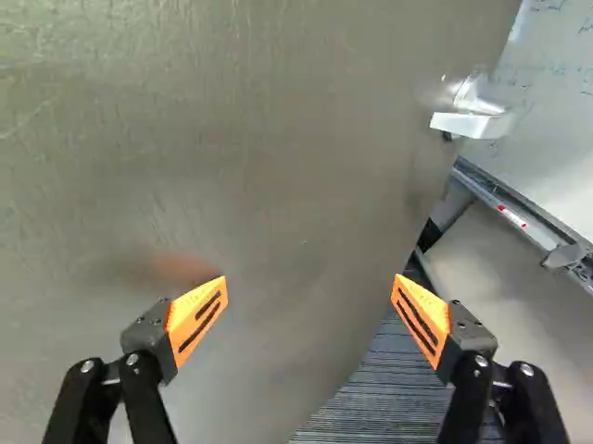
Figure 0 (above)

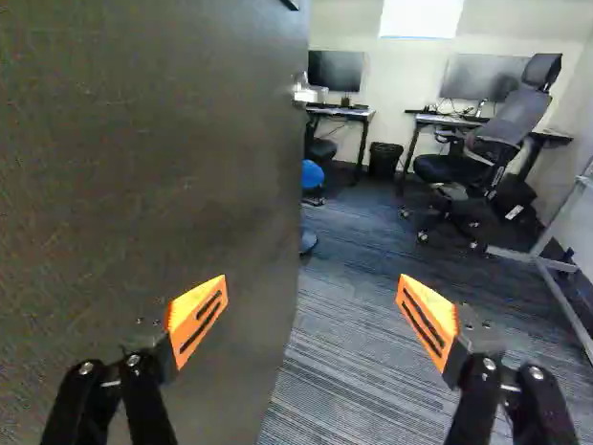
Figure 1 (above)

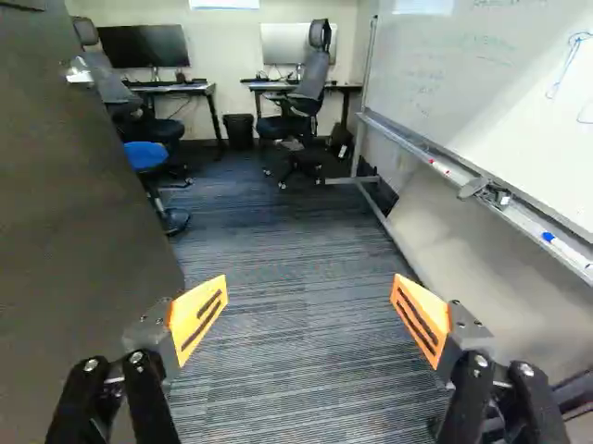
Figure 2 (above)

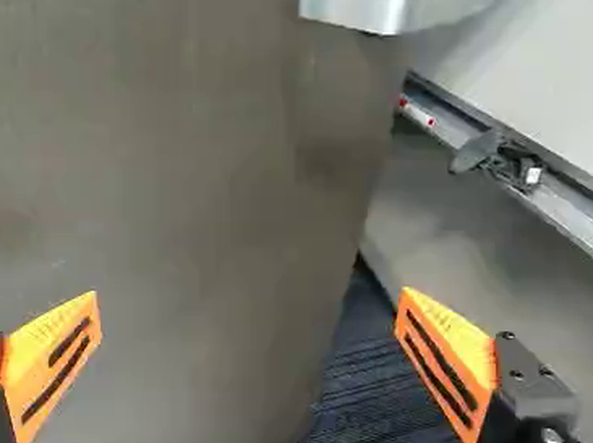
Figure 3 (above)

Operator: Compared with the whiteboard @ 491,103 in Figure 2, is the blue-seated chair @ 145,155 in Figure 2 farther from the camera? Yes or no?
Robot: Yes
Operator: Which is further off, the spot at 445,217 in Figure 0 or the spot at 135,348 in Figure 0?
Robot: The spot at 445,217 in Figure 0
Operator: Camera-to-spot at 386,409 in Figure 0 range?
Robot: 82.8 cm
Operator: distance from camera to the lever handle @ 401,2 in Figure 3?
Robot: 18.8 cm
